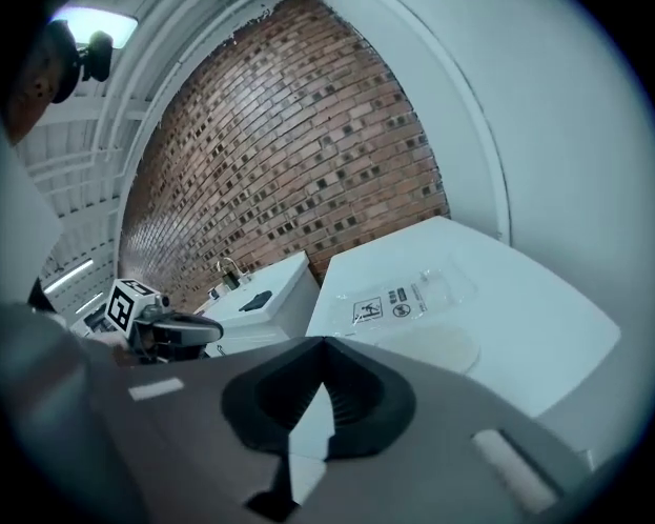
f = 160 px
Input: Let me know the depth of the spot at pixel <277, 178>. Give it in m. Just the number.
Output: 0.783
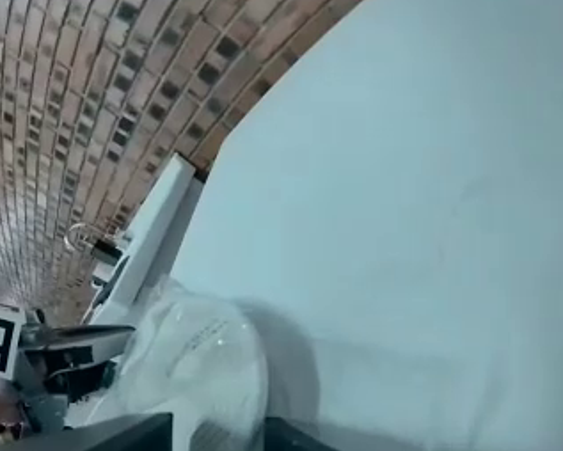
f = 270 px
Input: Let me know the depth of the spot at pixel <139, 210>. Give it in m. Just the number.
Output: 0.943
